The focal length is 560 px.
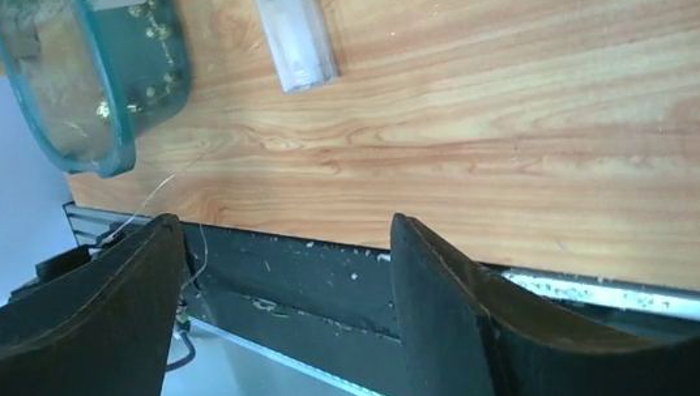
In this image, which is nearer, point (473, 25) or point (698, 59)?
point (698, 59)

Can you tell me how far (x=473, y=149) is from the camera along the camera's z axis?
28.9 cm

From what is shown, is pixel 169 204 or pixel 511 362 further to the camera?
pixel 169 204

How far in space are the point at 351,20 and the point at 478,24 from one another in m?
0.078

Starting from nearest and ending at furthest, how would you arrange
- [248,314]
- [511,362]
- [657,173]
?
[511,362]
[657,173]
[248,314]

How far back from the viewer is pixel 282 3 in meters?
0.312

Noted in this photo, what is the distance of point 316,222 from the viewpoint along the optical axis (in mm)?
406

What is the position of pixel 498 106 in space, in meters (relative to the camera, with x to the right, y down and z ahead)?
(0.069, -0.043, 0.270)

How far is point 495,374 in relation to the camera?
0.245 ft

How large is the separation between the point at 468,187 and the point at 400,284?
176mm

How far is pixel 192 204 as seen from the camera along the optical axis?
53.6 cm

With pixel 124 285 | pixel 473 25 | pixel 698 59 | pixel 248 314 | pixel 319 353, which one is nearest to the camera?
pixel 124 285

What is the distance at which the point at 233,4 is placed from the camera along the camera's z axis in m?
0.372

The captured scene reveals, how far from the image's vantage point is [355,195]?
1.198 feet

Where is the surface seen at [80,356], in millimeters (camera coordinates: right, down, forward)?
(-37, 22, 75)

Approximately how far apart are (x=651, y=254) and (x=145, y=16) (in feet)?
1.161

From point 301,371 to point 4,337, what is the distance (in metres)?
0.460

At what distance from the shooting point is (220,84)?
1.379 feet

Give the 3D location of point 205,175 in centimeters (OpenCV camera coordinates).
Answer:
(-13.1, -2.0, 49.4)

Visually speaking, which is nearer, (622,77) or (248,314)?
(622,77)

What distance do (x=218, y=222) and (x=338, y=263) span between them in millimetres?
158

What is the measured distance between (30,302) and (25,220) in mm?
864

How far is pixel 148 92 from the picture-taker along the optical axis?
1.384ft
